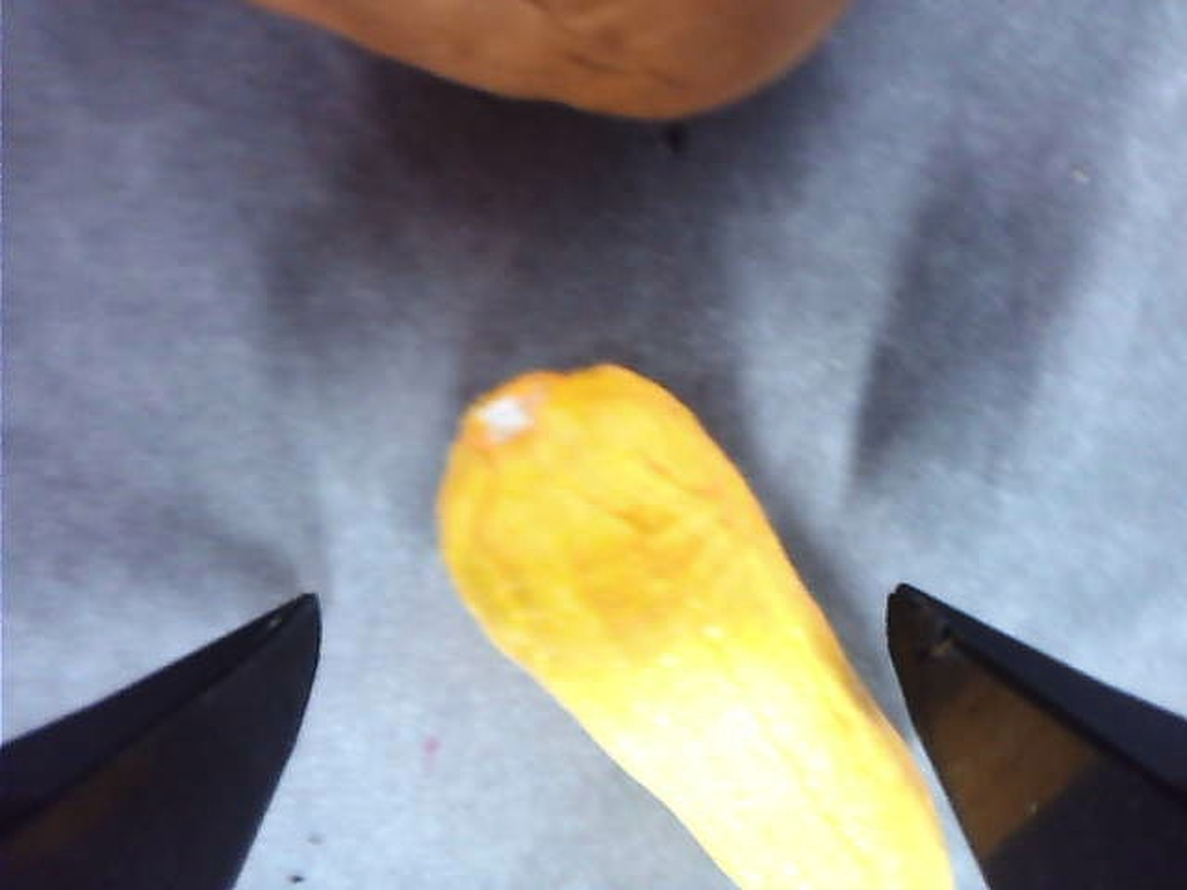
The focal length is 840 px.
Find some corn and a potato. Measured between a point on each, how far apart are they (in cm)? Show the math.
Corn: pixel (668, 629), depth ≈ 10.4 cm
Potato: pixel (575, 47), depth ≈ 8.3 cm
Offset across the image ≈ 6.3 cm
Depth offset = 10.4 − 8.3 = 2.1 cm
Total distance = √(offset across the image² + depth offset²) = √(6.3² + 2.1²) = 6.6 cm
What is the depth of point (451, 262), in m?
0.129
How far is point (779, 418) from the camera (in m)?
0.150
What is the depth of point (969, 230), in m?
0.149
